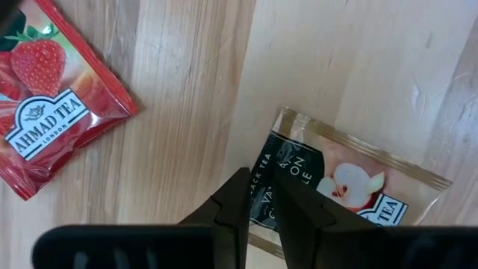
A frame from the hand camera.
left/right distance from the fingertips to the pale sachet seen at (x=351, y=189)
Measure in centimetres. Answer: About 3.8 cm right, I think.
